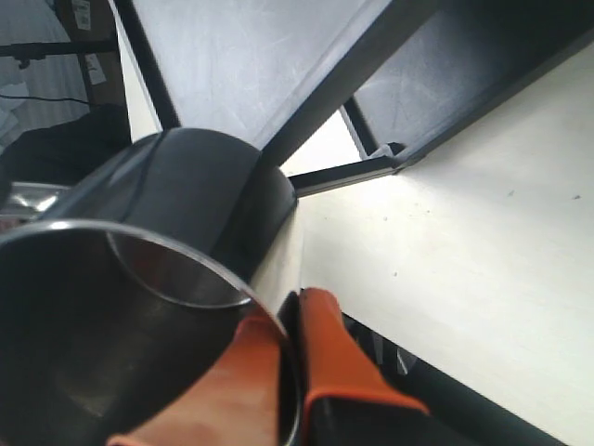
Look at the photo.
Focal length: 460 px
how much farther the surface at [128, 102] is than the surface at [401, 334]: 50.0 cm
depth at the rack post at [363, 59]: 15.2 cm
line length the surface at [29, 37] to the surface at [414, 352]: 257.2 cm
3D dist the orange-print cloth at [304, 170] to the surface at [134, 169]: not visible
